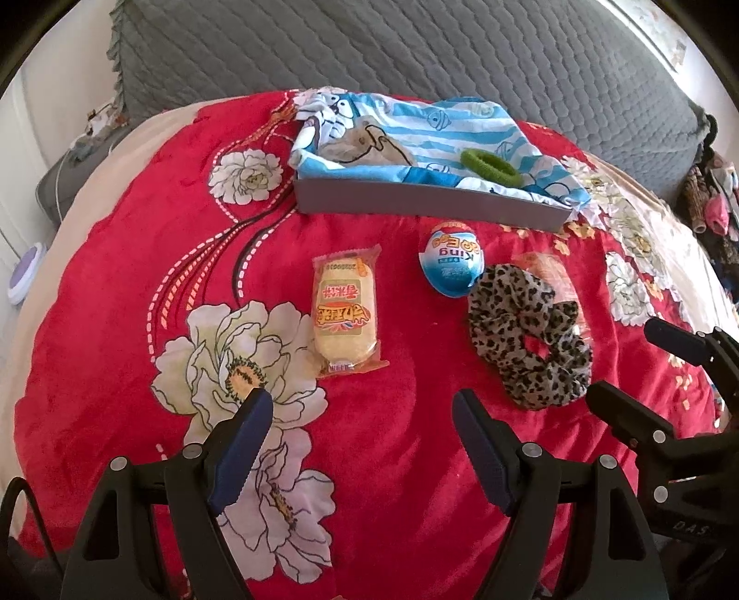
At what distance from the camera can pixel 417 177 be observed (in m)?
0.230

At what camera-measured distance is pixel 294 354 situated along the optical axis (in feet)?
0.619

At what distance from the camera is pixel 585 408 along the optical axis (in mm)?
164

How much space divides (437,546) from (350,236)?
0.242 m

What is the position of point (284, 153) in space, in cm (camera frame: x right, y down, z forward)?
(-9.6, -19.5, 29.3)

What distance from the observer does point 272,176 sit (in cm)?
27.6

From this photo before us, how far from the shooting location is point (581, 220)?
0.908ft

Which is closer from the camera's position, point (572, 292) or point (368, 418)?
point (368, 418)

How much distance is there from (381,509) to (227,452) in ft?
0.358

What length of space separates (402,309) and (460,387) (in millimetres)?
70

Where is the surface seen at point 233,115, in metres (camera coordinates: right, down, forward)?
(-0.212, -0.324, 0.340)

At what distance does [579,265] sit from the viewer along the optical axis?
244 mm

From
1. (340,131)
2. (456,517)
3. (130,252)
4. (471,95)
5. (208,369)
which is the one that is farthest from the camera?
(471,95)

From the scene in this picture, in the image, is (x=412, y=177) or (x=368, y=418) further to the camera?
(x=412, y=177)

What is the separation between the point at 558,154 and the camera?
377mm

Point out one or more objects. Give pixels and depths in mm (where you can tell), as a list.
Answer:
- grey box (416, 198): 243 mm
- leopard scrunchie (521, 332): 165 mm
- green hair ring (489, 165)
- yellow snack cake packet (344, 309): 178 mm
- red flowered blanket (393, 462): 152 mm
- grey quilted cover (370, 46)

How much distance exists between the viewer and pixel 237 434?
8.1 centimetres
